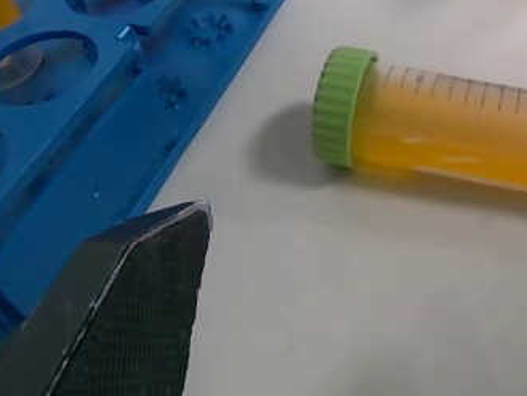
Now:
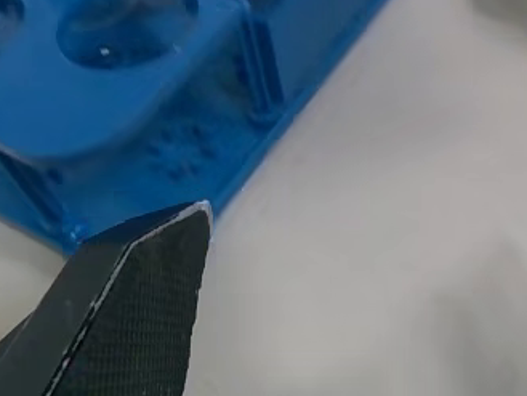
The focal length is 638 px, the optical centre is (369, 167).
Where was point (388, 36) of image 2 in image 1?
hidden
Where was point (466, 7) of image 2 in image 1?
[248, 168]
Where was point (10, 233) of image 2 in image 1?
out of view
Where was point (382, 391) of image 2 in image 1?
out of view
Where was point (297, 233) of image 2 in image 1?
out of view
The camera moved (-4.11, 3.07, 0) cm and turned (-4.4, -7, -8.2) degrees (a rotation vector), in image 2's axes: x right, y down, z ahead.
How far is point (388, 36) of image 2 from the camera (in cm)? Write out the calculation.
In image 1: hidden, so can't triangulate
Depth by eye ≈ 18.6 cm
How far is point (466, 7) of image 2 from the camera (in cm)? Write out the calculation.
In image 1: (248, 168)
Lens distortion: small
With the camera's turn undone = (248, 168) rotated by (4.4, 7, 8.2) degrees = (331, 108)
Disparity in x = 331 - 466 = -135 px
Pixels from centre = 331 - 369 = -38 px
Depth = (focal length · move right - pixels from centre · move ahead) / disparity = (638 · (-4.11) - (-38) · 0) / (-135) = (-2622.18 - 0) / (-135) = -2622.18 / (-135) = 19.4 cm
